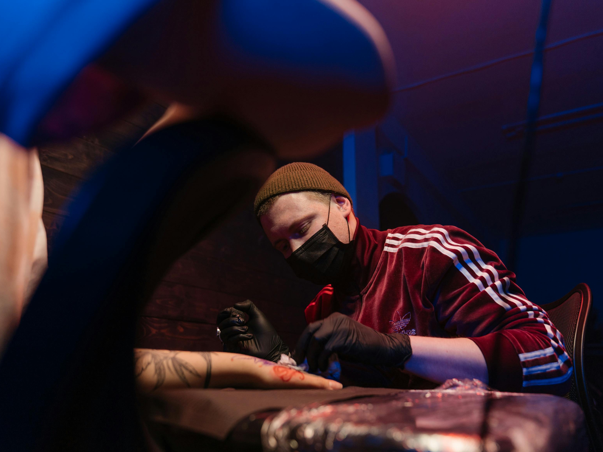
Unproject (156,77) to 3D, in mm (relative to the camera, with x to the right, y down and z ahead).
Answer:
(-176, -180, 499)

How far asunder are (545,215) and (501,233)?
1.11m

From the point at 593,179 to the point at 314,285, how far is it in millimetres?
4246

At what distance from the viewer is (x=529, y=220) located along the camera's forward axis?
6117 mm

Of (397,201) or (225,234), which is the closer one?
(225,234)

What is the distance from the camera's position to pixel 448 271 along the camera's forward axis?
1.05m

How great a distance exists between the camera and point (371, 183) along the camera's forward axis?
2832 mm

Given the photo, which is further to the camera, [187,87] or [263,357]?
[263,357]

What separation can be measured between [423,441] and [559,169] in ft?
17.3

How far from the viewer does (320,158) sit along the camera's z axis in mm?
2488

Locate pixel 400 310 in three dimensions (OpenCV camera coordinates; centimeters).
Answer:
(26, 23, 112)

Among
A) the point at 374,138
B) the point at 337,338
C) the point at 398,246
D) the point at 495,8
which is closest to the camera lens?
the point at 337,338

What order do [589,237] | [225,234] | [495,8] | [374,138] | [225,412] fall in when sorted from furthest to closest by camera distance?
[589,237] → [374,138] → [495,8] → [225,234] → [225,412]

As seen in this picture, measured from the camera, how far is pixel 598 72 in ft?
10.3

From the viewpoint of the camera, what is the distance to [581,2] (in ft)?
8.10

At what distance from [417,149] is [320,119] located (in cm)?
368

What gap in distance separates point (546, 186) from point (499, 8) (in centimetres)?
328

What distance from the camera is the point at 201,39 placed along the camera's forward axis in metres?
0.47

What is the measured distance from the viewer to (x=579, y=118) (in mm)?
3697

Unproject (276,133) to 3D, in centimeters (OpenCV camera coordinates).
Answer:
(-3, -12, 54)

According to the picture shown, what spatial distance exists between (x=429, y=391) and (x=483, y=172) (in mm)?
4685

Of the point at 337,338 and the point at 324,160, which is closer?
the point at 337,338

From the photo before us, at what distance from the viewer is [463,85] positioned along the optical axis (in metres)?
3.24
